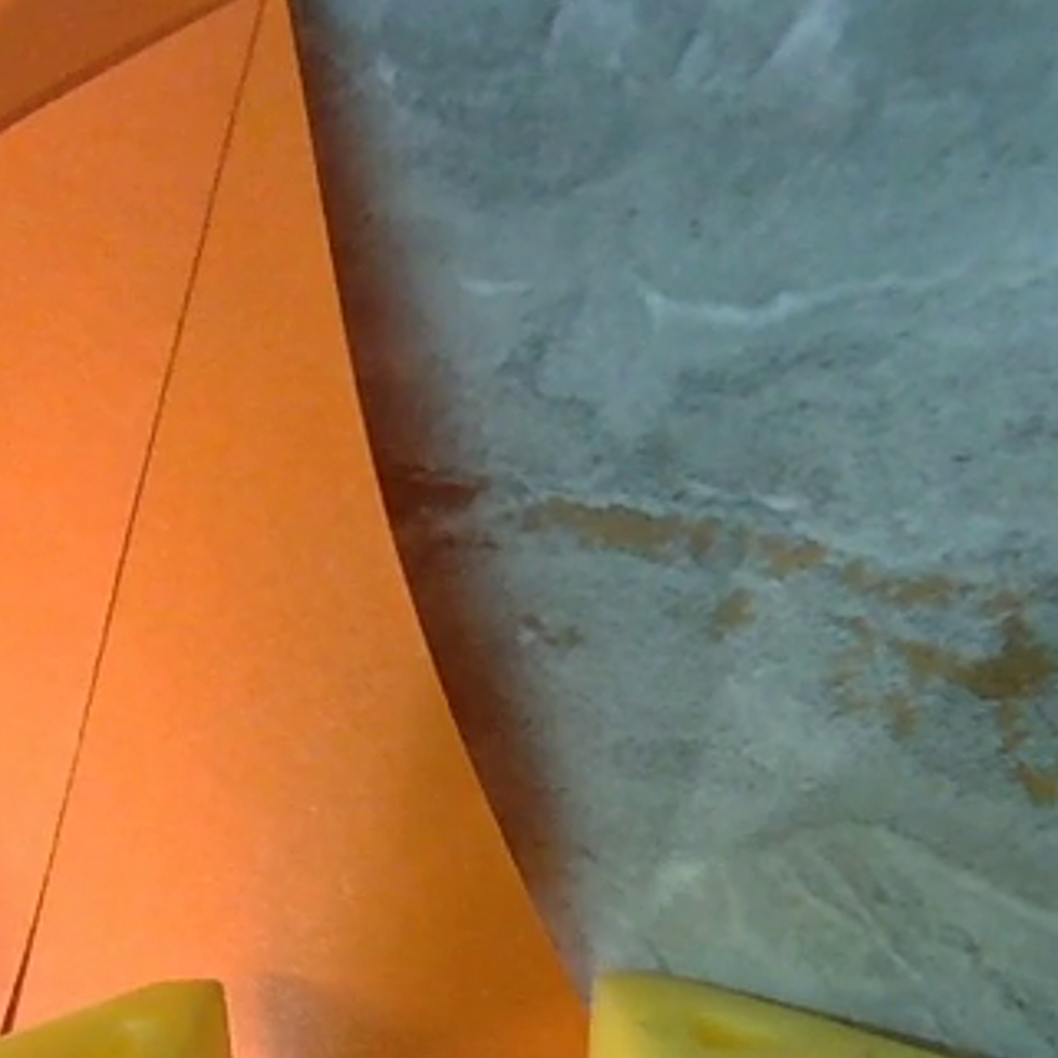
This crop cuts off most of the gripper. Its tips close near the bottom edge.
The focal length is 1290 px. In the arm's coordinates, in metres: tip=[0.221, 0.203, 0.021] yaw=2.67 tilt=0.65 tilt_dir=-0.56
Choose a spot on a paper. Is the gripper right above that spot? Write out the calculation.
Paper: pixel (166, 614)
Going straight down, the gripper lands at: (461, 989)
Gap right in the image ≈ -0.026 m
Gap up in the image ≈ 0.025 m
Image right, in the arm's axes = (cos(yaw), sin(yaw)) = (cos(2.67), sin(2.67)) = (-0.891, 0.454)
Image up, in the arm's axes = (-sin(yaw), cos(yaw)) = (-0.454, -0.891)
Move = gap right · image right + gap up · image up = -0.026 · (-0.891, 0.454) + 0.025 · (-0.454, -0.891) = (0.012, -0.034) m
New position = tip + move = (0.221, 0.203) + (0.012, -0.034) = (0.233, 0.169) m
Length of the move = √(0.012² + (-0.034)²) = 0.036 m
Lined up (within 0.02 m)? 0.036 ≥ 0.02, so no
